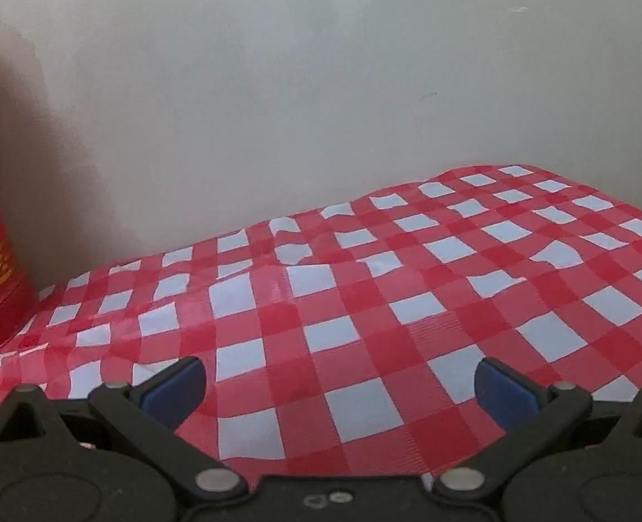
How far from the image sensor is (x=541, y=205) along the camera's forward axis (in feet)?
1.146

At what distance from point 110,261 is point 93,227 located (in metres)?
0.043

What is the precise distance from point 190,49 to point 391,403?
1.196 ft

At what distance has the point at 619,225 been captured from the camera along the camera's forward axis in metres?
0.290

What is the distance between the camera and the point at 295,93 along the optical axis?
1.321 ft

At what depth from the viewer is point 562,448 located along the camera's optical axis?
0.220ft

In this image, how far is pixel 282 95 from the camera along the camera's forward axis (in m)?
0.400

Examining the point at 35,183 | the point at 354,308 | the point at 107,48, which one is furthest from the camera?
the point at 35,183

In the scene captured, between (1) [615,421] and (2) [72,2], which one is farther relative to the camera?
(2) [72,2]

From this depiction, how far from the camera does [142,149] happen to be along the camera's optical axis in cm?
38.9

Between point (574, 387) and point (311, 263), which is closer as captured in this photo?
point (574, 387)

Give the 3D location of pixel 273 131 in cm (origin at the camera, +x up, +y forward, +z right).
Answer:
(13.3, 41.3, -4.9)

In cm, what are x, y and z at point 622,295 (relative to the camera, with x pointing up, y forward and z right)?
(-2.2, 21.4, 19.3)

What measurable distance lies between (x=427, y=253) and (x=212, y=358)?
0.573 ft

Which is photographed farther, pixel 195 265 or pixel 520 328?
pixel 195 265

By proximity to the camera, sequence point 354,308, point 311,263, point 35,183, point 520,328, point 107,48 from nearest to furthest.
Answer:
point 520,328
point 354,308
point 311,263
point 107,48
point 35,183

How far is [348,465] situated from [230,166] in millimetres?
331

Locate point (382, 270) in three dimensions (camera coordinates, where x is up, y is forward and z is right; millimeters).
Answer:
(-7, 295, 44)

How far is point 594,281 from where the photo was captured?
23.3 cm

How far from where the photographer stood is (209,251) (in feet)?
1.274

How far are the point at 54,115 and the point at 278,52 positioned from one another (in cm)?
24.5

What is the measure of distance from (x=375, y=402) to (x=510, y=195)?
0.283 meters

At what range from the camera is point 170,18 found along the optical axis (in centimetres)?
34.2
